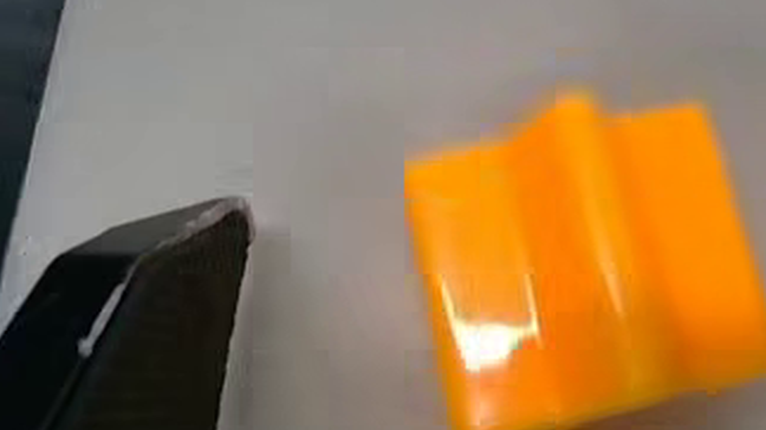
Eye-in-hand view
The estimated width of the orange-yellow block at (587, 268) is 3 cm.
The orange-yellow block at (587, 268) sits 8 cm from the camera.
